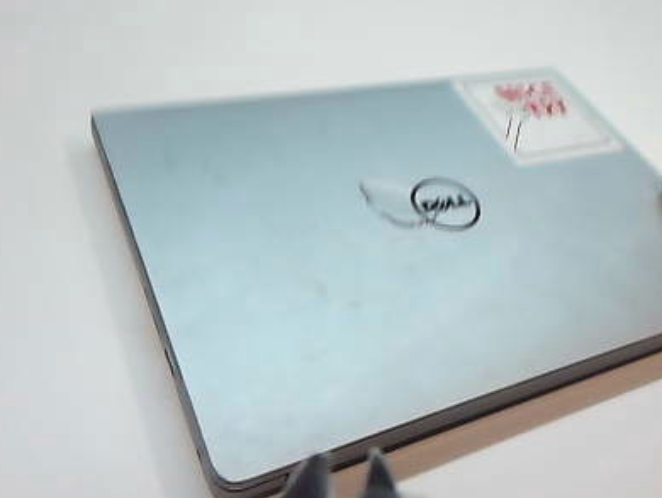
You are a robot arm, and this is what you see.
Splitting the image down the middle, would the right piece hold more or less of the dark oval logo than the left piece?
More
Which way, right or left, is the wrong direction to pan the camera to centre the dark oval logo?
Left
